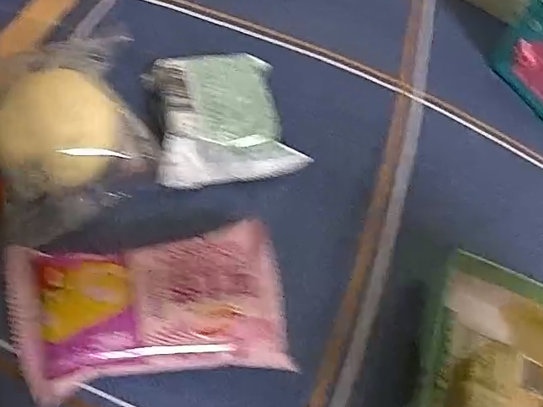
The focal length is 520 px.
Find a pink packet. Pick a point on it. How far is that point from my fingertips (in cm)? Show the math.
Where the fingertips would meet: pixel (212, 406), depth ≈ 13.1 cm
Pink packet: pixel (153, 308), depth ≈ 17.9 cm
Ahead = object depth − fingertip depth = 17.9 − 13.1 = 4.8 cm
Right of the fingertips ≈ -2.0 cm
Down from the fingertips ≈ -2.2 cm
Straight-line distance = √(ahead² + right² + down²) = √(4.8² + (-2.0)² + (-2.2)²) = 5.6 cm
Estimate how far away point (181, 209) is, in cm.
23.4
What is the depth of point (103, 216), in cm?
22.8
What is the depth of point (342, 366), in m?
0.215
